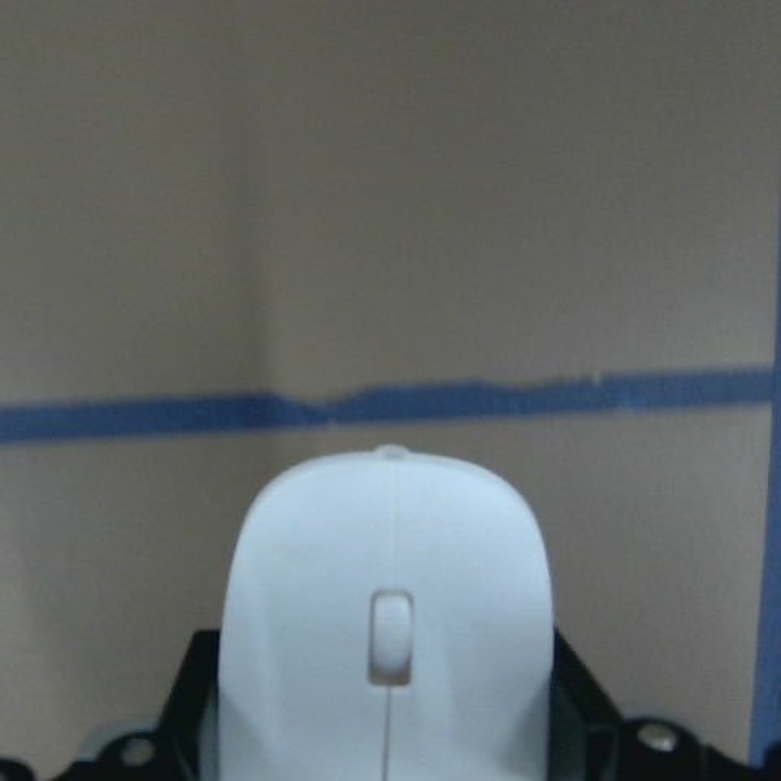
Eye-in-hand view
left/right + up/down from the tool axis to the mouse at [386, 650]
1 millimeter right, then 16 millimeters up.
